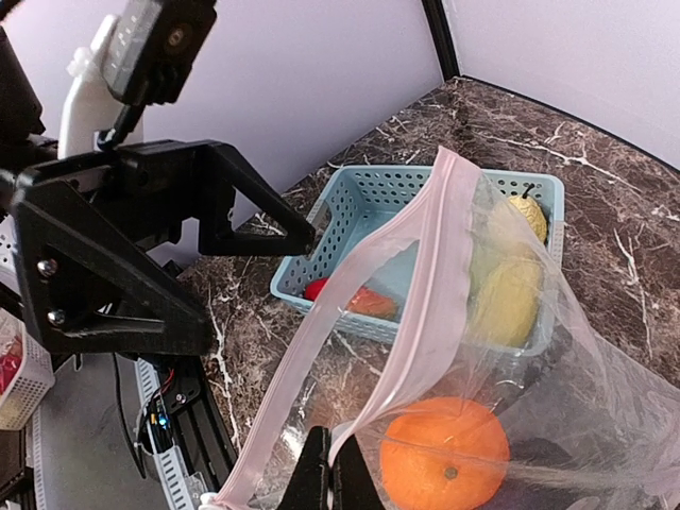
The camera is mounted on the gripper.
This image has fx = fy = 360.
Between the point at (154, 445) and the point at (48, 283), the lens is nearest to the point at (48, 283).
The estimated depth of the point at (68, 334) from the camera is 10.8 cm.
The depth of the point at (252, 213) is 67.6 cm.
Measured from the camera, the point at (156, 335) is 10.6 cm away.
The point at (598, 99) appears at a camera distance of 43.9 cm.
